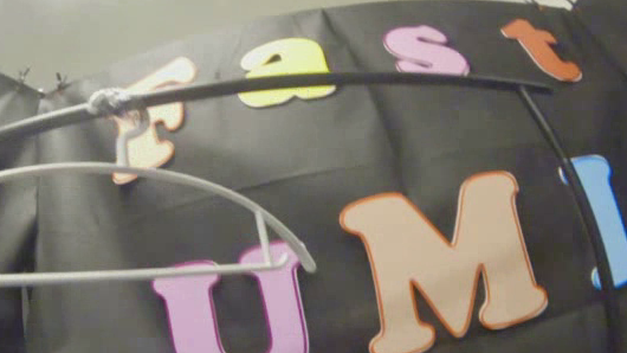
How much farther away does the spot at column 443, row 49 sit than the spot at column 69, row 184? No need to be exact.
I'd say 13 cm.
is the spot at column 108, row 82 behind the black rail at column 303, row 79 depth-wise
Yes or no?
yes
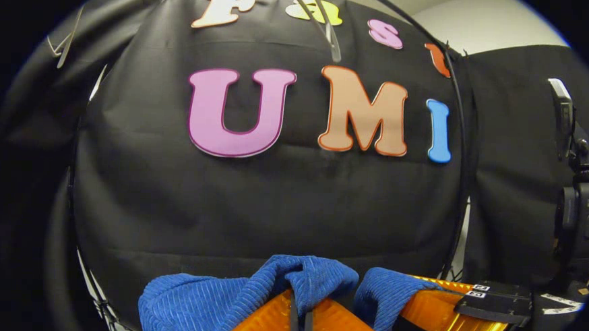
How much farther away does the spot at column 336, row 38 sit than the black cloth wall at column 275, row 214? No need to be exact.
I'd say 12 cm.
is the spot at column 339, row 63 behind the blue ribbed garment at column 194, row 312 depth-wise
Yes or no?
yes
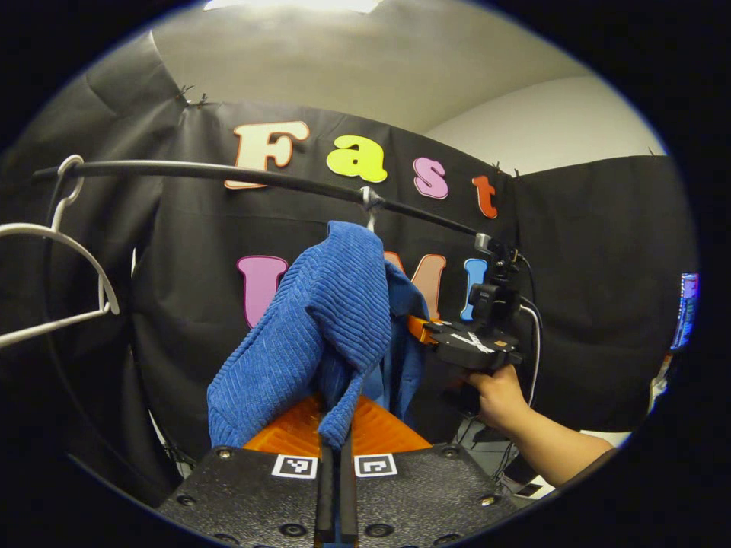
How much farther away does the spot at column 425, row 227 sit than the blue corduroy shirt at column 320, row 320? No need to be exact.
I'd say 75 cm.
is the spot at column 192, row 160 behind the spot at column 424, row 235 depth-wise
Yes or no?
no
